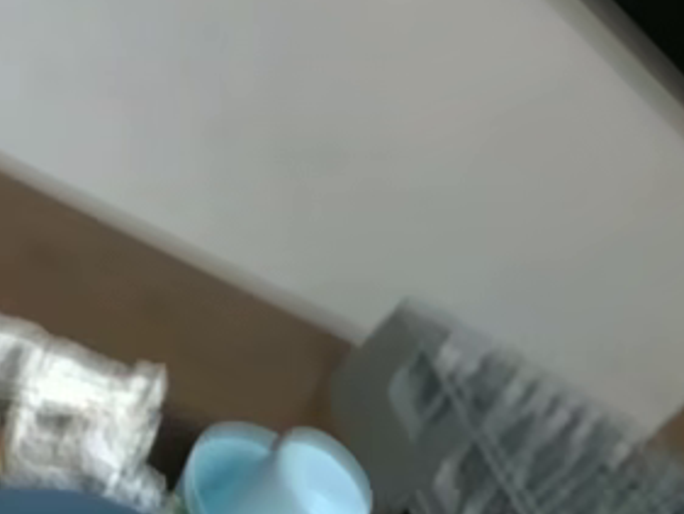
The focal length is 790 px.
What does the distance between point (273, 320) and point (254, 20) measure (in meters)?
0.261

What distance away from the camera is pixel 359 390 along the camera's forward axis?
0.641 m

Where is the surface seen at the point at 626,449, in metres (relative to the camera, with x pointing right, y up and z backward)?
(0.292, -0.200, -0.840)

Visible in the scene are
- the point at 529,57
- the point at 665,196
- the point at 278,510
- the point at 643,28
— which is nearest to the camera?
the point at 278,510

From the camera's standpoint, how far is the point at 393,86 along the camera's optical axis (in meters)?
0.663

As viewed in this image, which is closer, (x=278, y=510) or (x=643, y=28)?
(x=278, y=510)

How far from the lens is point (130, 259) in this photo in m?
0.611

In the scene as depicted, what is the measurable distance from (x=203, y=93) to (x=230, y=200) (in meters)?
0.099

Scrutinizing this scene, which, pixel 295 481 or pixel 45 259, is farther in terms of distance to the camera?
pixel 45 259

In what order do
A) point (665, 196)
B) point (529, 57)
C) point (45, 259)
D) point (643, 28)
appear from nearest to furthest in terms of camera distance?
1. point (45, 259)
2. point (529, 57)
3. point (643, 28)
4. point (665, 196)

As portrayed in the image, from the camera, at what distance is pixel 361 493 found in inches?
15.19

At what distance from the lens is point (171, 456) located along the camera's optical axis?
1.493 ft

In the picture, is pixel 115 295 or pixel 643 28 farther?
pixel 643 28

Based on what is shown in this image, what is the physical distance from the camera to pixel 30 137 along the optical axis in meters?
0.574

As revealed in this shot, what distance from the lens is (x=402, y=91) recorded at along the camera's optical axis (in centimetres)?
66.9

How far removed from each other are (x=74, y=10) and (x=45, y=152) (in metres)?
0.110

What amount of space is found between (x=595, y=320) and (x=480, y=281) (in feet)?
0.598

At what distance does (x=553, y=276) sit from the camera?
86.1 cm

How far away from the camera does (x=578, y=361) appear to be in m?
0.961

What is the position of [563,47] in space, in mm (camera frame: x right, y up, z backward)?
(184, 176, -703)

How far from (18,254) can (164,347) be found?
0.385 ft

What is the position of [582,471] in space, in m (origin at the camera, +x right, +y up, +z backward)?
(0.230, -0.208, -0.779)

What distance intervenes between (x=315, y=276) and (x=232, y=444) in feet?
1.110
